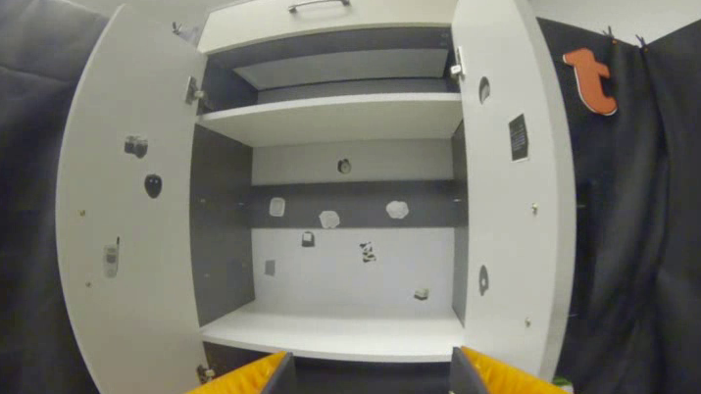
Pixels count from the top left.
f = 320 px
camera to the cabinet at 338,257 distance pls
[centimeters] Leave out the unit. 73.9
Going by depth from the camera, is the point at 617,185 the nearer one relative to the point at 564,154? No
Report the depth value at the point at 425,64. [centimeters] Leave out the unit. 62.6
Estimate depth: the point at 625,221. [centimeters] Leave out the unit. 69.2
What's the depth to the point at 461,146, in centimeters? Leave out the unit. 55.1
